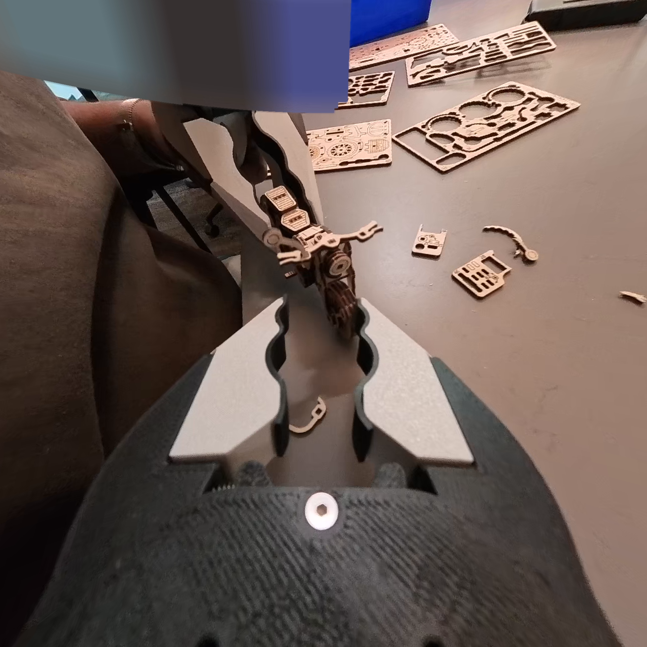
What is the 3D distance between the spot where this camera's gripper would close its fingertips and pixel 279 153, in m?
0.118

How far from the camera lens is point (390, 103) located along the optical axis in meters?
0.350

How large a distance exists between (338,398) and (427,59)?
0.507 meters

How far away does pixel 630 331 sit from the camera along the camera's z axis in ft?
0.525

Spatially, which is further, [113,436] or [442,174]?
[442,174]

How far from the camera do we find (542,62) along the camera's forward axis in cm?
33.5

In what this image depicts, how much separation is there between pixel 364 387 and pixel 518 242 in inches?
7.58

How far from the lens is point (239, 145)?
0.214 m

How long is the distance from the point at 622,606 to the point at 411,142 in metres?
0.366

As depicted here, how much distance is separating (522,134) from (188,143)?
30.7 cm

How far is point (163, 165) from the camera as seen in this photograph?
0.896 ft

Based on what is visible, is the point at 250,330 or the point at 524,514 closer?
the point at 524,514

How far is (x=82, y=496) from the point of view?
11.9 cm

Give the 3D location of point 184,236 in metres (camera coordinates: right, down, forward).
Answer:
(-0.722, -0.450, 1.407)

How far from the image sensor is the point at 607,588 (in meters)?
0.111

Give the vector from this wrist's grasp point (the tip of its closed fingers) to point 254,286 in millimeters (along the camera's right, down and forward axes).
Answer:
(-58, -17, 78)

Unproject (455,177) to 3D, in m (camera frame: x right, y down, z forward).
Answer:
(0.124, -0.139, 0.257)

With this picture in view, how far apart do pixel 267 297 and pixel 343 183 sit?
0.152 meters

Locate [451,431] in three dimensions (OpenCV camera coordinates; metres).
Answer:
(0.032, 0.027, 0.069)

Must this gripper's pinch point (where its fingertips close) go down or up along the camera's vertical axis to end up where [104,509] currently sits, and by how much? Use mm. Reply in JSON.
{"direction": "down", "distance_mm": 51}

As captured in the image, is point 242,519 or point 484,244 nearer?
point 242,519

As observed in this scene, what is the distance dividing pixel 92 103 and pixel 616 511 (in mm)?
461

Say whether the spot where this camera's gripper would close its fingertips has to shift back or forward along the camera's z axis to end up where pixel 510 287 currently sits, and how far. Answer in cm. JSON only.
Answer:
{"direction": "forward", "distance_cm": 3.6}

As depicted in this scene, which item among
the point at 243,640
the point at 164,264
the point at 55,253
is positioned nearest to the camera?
the point at 243,640

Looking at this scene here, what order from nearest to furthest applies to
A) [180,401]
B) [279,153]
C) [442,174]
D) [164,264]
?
[180,401] → [279,153] → [164,264] → [442,174]

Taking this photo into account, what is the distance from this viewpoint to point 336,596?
0.133 feet

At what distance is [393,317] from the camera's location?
193 millimetres
